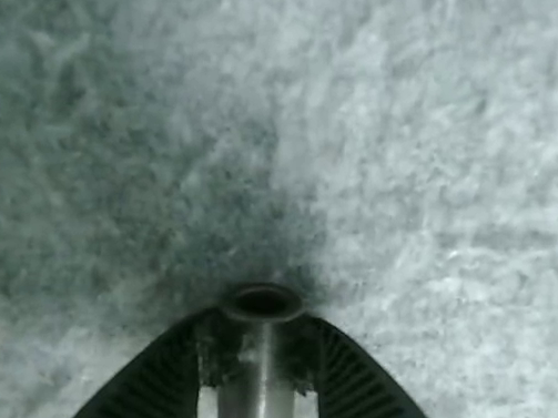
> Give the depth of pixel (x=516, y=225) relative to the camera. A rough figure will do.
Maybe 4 in.
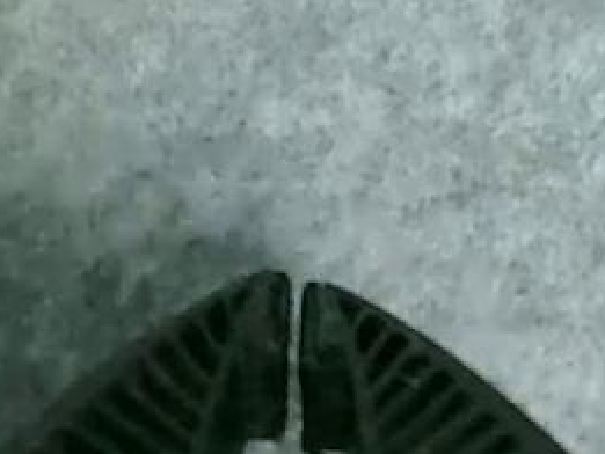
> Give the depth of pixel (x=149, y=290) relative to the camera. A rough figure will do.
Maybe 5 in.
